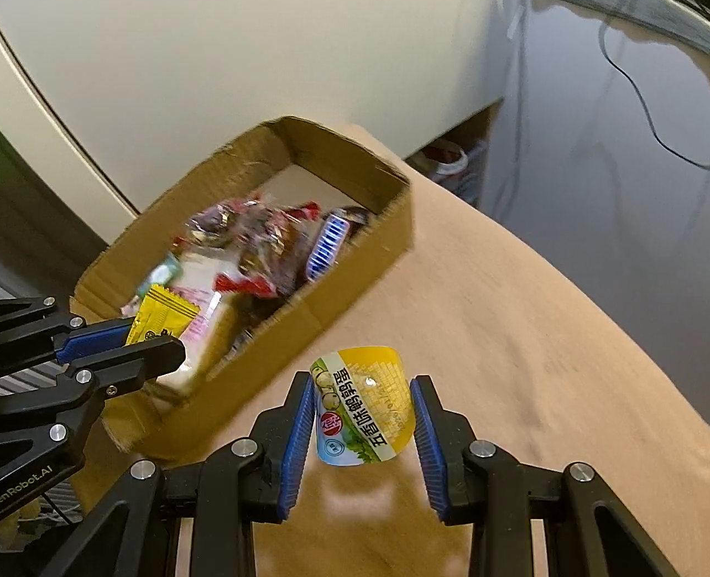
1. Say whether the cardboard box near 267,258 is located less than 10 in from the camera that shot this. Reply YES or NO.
YES
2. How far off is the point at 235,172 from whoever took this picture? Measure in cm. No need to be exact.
29
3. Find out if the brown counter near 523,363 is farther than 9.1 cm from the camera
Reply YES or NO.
YES
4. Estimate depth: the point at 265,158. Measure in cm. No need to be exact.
30
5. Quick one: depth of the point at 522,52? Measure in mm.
435
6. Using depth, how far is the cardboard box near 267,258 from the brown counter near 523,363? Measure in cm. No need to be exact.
17
